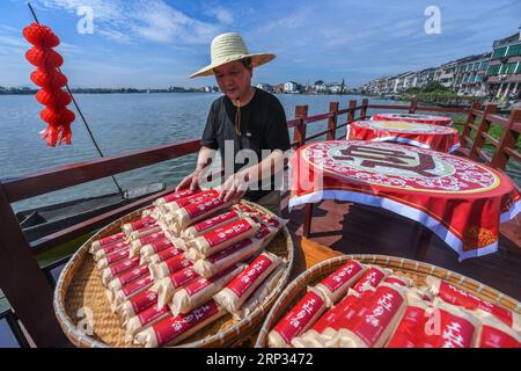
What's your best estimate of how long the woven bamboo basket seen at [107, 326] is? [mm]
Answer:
That's around 763mm.
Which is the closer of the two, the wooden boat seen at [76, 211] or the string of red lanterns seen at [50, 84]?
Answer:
That's the string of red lanterns.
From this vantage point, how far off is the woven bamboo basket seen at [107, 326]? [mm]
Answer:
Depth: 889mm.
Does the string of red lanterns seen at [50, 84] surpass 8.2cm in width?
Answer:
Yes
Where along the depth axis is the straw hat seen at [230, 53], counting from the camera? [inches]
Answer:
I'd estimate 57.0in.
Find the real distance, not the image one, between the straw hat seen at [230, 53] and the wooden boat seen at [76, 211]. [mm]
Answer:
The distance is about 3881mm.
